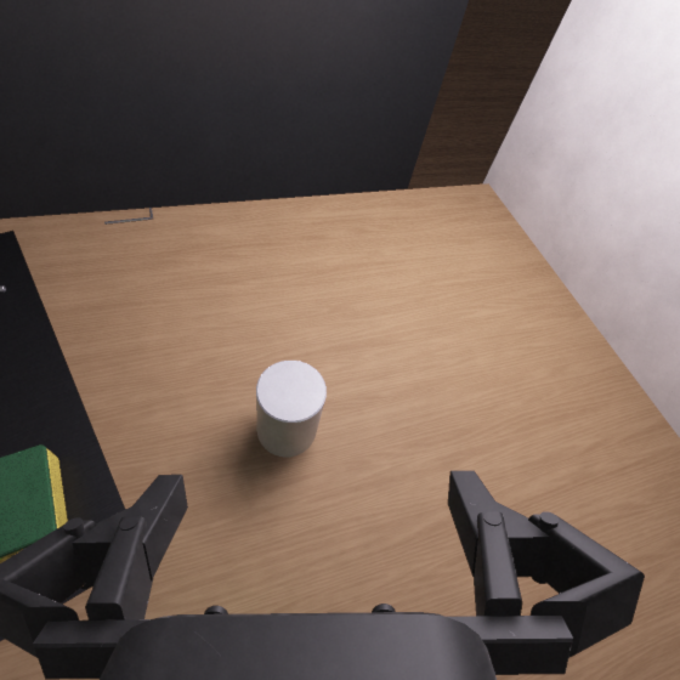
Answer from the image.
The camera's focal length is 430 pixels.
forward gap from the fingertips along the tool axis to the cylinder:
17.6 centimeters
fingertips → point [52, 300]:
42.5 centimeters
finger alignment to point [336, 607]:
0.5 centimeters to the right, 20.6 centimeters down
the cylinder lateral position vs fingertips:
3.2 centimeters to the left
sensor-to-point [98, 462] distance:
35.9 centimeters
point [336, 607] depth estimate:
32.6 centimeters
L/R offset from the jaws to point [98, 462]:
19.5 centimeters to the left
